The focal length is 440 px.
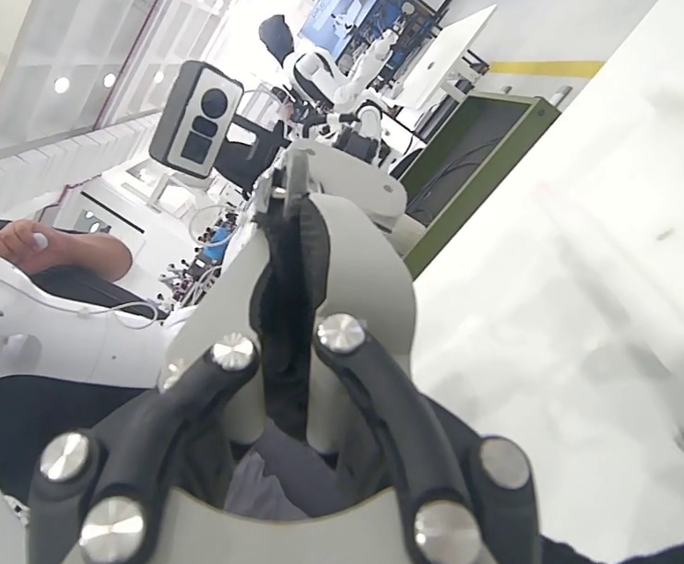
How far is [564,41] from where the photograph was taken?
9.275ft

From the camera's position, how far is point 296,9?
5.830 meters

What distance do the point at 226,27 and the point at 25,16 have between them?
3.164 meters

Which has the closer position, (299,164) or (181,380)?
(181,380)

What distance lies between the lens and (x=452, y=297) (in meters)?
0.587

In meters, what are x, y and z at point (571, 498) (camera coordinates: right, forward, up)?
(0.155, 0.326, -0.146)

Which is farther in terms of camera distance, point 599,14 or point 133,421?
point 599,14

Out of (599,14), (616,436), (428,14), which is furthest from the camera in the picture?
(428,14)

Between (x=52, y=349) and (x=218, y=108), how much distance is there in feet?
1.149

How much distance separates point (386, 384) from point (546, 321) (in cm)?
39.5

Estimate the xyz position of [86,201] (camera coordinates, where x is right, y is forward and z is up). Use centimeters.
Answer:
(-339.6, 547.3, 105.4)

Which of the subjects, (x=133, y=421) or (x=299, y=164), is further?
(x=299, y=164)

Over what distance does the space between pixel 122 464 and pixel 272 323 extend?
52 millimetres

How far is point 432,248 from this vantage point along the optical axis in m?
0.775

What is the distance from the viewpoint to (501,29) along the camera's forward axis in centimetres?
404.3

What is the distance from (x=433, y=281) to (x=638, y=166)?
0.966 ft

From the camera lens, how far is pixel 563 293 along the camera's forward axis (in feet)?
1.413

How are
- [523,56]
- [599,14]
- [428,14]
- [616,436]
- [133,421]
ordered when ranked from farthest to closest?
[428,14], [523,56], [599,14], [616,436], [133,421]

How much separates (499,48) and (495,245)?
398.0cm

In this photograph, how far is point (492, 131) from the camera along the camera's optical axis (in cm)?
89.4

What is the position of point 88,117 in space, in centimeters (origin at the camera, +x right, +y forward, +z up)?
(-345.6, 549.2, 223.7)

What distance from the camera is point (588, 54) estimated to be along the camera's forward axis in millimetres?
2483

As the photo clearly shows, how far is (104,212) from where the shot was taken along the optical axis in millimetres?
5549
